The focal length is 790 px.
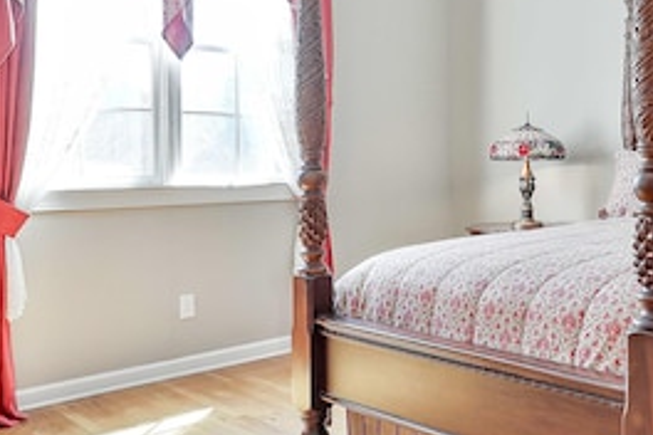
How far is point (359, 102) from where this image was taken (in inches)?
188

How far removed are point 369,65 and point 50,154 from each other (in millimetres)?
1911

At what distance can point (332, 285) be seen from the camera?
2935mm

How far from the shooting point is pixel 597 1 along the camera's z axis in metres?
4.29

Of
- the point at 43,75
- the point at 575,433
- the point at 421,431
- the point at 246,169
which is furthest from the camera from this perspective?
the point at 246,169

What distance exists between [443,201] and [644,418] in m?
3.52

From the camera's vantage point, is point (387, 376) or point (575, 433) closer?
point (575, 433)

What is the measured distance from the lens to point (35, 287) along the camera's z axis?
3.82m

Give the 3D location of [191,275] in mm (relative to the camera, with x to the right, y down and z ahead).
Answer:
(-649, 287, 4244)

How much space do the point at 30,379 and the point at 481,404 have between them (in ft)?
7.62

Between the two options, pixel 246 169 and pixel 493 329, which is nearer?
pixel 493 329

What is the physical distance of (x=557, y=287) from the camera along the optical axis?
2131 mm

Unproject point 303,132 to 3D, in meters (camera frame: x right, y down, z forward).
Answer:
(-0.07, -0.30, 2.86)

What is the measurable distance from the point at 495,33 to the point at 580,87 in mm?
750

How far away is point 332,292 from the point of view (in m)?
2.92

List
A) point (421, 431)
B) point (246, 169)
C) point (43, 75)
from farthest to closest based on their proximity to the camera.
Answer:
1. point (246, 169)
2. point (43, 75)
3. point (421, 431)

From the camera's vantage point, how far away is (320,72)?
287cm

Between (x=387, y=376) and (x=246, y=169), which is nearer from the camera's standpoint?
(x=387, y=376)

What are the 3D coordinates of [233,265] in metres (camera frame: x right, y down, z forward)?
(-0.46, 0.25, 4.38)

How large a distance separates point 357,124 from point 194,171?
104 cm

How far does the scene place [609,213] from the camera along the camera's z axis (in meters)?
3.72

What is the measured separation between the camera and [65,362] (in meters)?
3.91

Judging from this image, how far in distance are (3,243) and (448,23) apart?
118 inches
